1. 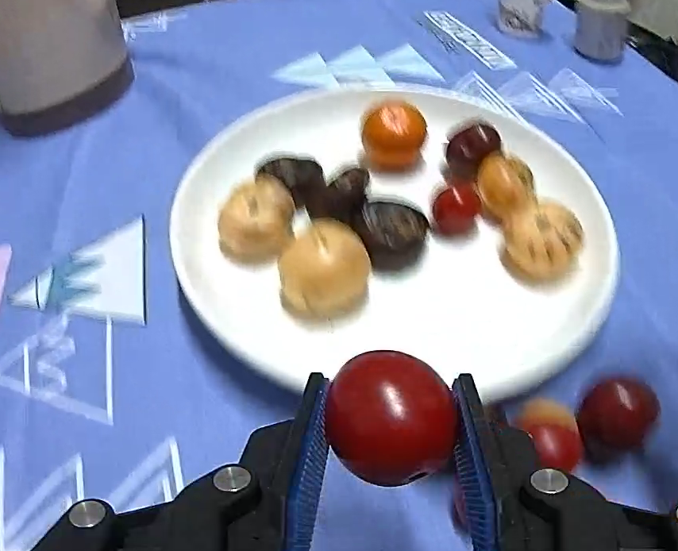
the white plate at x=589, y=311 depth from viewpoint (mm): 218
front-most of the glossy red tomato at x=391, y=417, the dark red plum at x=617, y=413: glossy red tomato
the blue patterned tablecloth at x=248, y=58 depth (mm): 477
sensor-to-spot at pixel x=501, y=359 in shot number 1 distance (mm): 227
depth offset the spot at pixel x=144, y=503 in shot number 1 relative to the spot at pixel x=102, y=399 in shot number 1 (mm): -36
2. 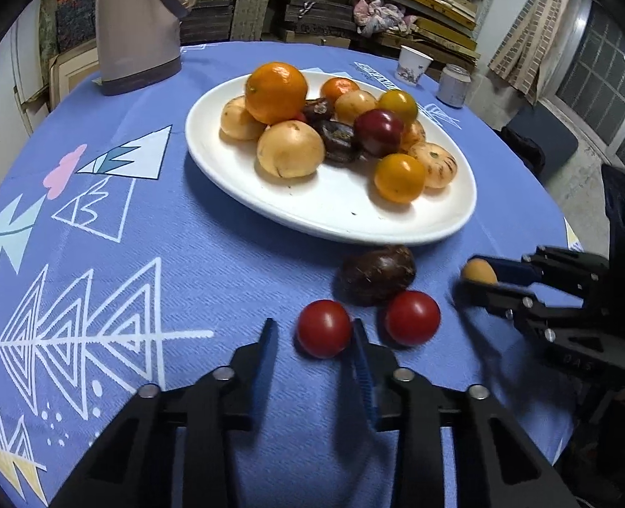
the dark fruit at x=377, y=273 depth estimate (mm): 120
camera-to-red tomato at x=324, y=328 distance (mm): 110
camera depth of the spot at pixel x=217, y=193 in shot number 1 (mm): 296
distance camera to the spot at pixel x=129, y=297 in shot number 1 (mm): 273
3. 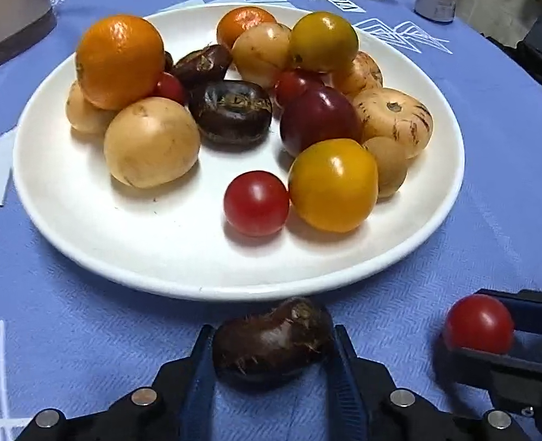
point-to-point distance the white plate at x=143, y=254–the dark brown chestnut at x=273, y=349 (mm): 67
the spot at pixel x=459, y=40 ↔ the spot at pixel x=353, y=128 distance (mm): 371
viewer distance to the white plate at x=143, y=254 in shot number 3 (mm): 124
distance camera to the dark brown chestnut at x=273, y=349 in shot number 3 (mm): 88
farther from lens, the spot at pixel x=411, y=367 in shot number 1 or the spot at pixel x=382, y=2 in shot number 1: spot at pixel x=382, y=2 in shot number 1
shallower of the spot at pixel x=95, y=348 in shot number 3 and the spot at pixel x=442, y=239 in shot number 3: spot at pixel x=95, y=348 in shot number 3
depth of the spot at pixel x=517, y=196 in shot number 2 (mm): 274
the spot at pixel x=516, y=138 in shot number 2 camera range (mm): 783
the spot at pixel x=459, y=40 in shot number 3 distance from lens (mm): 360
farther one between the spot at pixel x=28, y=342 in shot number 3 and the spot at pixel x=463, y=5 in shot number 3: spot at pixel x=463, y=5 in shot number 3
